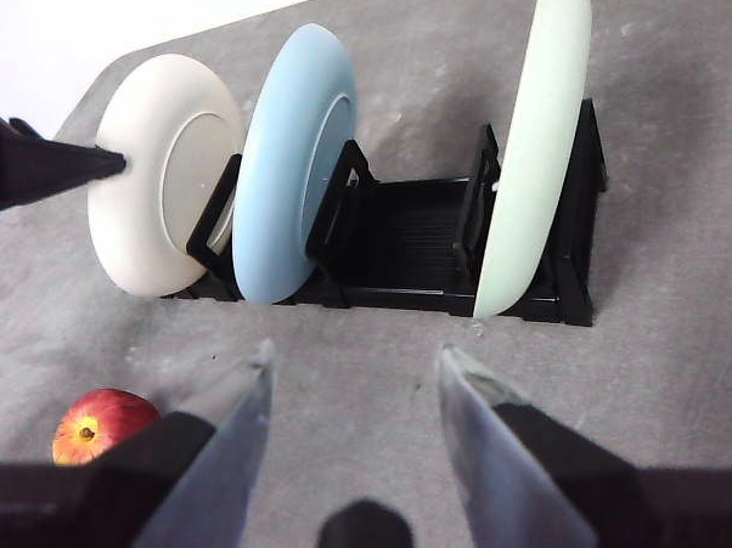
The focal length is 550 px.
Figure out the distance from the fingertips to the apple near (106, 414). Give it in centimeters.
About 33.4 centimeters.
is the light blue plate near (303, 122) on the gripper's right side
no
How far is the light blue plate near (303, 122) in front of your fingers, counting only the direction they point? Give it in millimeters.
Approx. 204 millimeters.
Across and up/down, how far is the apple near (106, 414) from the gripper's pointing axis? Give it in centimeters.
Left: 18.1 centimeters, down: 18.0 centimeters.
